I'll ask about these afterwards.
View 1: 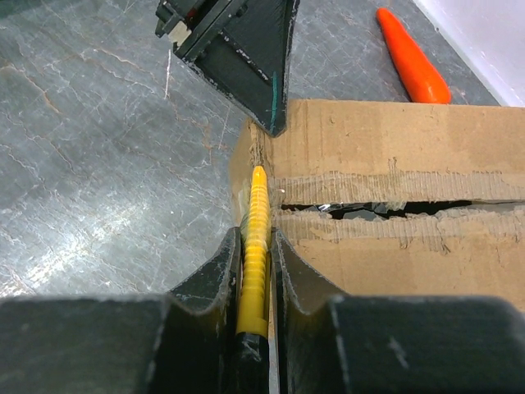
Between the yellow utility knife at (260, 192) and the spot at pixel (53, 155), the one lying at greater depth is the spot at pixel (53, 155).
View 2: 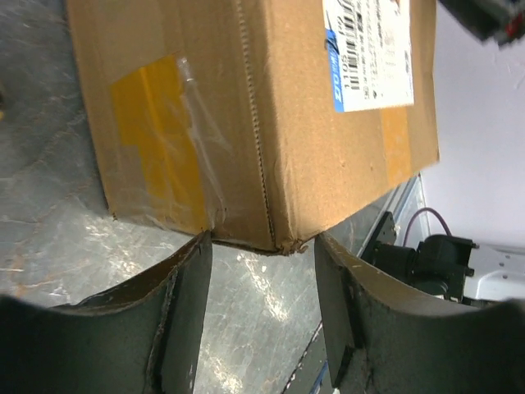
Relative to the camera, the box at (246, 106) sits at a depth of twelve centimetres.
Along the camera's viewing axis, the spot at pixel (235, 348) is thirty-two centimetres out.
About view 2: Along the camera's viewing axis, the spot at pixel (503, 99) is fifty-seven centimetres out.
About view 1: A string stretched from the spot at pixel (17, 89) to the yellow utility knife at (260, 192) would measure thirty-six centimetres.
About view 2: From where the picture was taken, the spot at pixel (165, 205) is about seventeen centimetres away.
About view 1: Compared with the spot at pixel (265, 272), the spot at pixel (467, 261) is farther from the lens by ten centimetres.
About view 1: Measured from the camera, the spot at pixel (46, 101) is thirty-six centimetres away.
